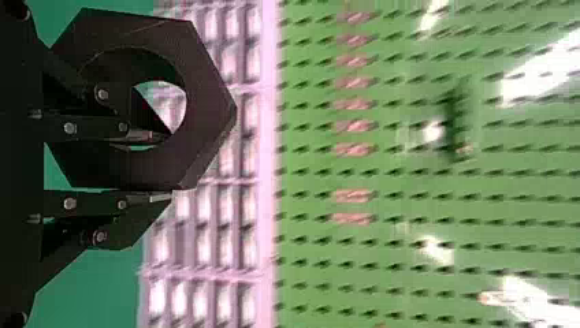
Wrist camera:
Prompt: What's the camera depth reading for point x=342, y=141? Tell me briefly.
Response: Approximately 0.646 meters.

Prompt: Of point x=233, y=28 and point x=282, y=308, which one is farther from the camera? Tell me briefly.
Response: Point x=282, y=308, I'd say.

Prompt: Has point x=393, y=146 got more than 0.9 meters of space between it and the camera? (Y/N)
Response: N.

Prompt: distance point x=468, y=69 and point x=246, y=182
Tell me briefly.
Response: They're about 0.514 meters apart.

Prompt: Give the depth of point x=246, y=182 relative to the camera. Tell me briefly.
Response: The camera is 0.514 meters from point x=246, y=182.

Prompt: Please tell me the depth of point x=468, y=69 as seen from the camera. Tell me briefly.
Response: It's roughly 0.612 meters from the lens.

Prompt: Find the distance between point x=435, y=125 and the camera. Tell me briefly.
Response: Roughly 0.617 meters.

